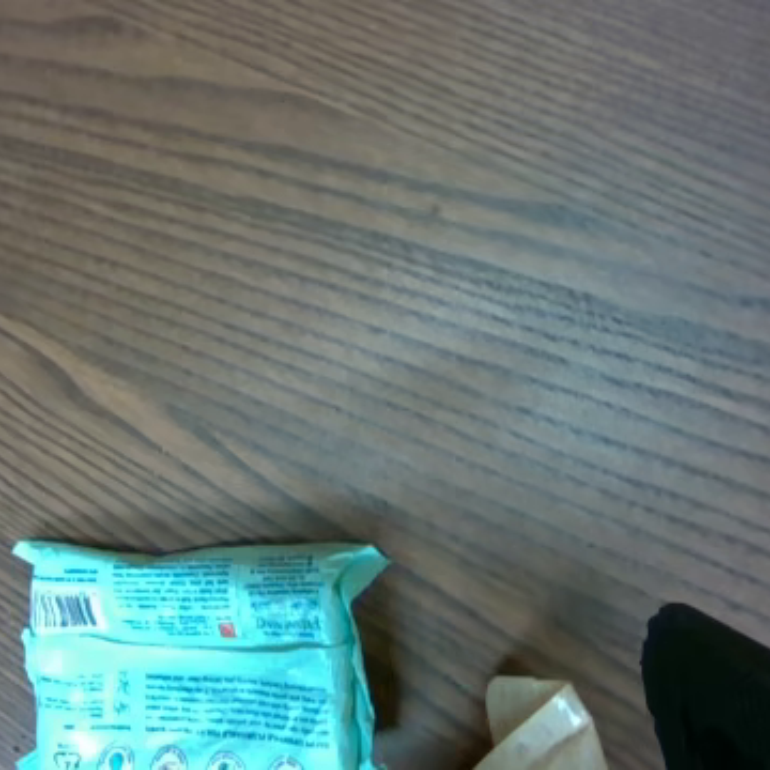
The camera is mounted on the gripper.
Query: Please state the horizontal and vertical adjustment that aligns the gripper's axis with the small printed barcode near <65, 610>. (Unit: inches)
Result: left: 3 inches / down: 4 inches
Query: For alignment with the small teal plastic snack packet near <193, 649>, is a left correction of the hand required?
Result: yes
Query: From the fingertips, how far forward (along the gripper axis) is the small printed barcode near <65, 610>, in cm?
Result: 10 centimeters
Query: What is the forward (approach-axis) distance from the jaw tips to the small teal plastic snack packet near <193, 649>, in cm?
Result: 9 centimeters
